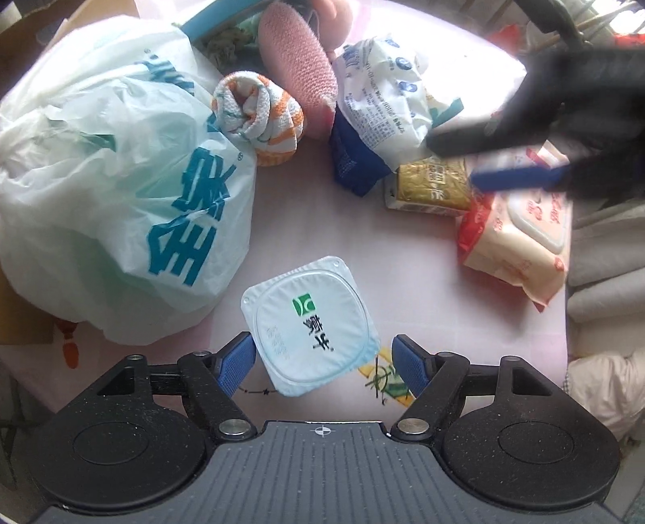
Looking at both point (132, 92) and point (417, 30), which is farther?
point (417, 30)

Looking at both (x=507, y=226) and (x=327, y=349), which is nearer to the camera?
(x=327, y=349)

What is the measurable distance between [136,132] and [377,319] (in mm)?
200

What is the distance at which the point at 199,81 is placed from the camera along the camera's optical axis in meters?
0.142

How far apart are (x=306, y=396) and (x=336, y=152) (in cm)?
18.5

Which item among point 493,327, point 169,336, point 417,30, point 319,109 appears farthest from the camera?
point 417,30

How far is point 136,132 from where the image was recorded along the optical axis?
89mm

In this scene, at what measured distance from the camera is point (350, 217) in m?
0.239

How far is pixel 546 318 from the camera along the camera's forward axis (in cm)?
26.1

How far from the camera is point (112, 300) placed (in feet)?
0.448

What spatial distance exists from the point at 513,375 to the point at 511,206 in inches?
7.45

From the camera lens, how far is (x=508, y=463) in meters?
0.043

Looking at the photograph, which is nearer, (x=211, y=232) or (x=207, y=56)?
(x=211, y=232)

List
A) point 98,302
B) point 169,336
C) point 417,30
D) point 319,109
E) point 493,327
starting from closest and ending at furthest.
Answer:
point 98,302 < point 319,109 < point 169,336 < point 493,327 < point 417,30

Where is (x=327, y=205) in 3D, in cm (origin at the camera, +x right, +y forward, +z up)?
(0.2, 23.7, 5.1)

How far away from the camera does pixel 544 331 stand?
258mm

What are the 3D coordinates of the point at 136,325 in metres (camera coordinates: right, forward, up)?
(-0.114, 0.156, -0.033)

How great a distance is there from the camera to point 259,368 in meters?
0.207

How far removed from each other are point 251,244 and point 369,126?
0.119m

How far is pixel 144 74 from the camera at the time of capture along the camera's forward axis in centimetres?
10.7

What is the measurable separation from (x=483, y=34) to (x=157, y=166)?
138.1cm

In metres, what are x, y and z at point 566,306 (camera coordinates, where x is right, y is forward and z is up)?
(0.284, 0.271, -0.044)

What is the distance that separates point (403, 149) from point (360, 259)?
0.301 ft
